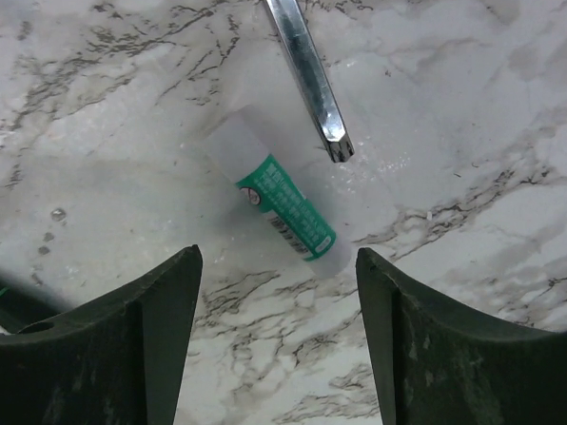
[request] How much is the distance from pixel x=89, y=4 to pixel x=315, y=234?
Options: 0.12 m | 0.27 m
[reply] 0.12 m
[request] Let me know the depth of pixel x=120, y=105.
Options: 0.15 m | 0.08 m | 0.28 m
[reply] 0.15 m
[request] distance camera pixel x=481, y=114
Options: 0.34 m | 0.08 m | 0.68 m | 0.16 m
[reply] 0.16 m
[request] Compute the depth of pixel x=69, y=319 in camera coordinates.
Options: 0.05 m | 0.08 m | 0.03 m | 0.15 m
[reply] 0.08 m
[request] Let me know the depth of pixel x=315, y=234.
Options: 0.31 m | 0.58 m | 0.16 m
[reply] 0.16 m
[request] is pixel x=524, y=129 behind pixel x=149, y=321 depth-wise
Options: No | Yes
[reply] Yes
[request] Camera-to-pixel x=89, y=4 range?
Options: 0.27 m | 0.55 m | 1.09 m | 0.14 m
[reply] 0.14 m
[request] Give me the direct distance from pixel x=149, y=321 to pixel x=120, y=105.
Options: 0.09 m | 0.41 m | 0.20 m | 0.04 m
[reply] 0.09 m
